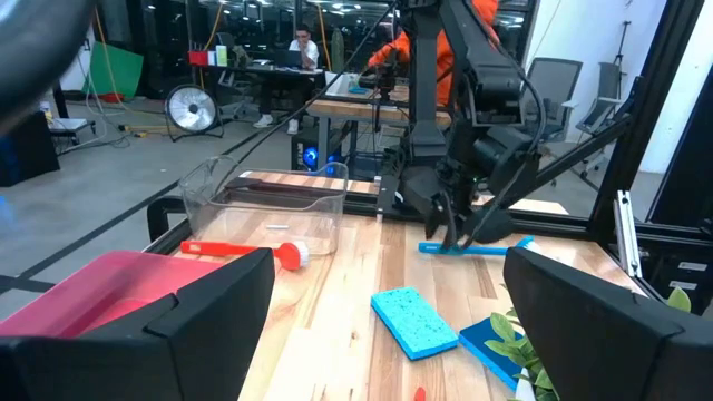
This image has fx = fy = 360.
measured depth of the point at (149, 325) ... 2.4 in
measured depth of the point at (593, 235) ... 26.0 in
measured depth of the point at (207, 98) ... 139.9 in
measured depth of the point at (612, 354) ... 2.7 in
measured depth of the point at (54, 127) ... 131.8 in
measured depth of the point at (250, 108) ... 167.3 in
